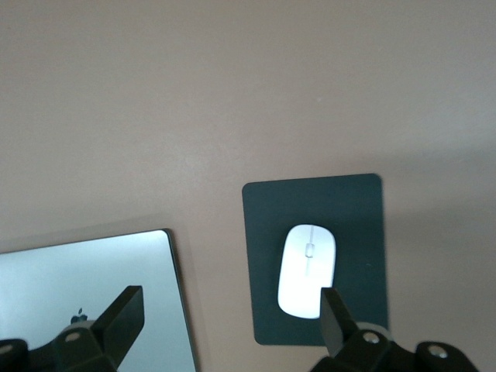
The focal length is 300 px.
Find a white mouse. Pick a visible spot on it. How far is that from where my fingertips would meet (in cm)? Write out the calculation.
Where the fingertips would meet: pixel (231, 302), depth ≈ 16.4 cm
White mouse: pixel (308, 256), depth ≈ 33.8 cm
Forward = object depth − fingertip depth = 33.8 − 16.4 = 17.4 cm
Right of the fingertips ≈ 7.6 cm
Down from the fingertips ≈ 1.3 cm
Total distance = √(forward² + right² + down²) = √(17.4² + 7.6² + 1.3²) = 19.0 cm
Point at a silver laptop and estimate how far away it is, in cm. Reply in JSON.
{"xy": [52, 286], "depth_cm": 41.1}
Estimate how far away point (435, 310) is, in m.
0.35
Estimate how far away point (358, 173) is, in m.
0.35
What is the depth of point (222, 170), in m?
0.37
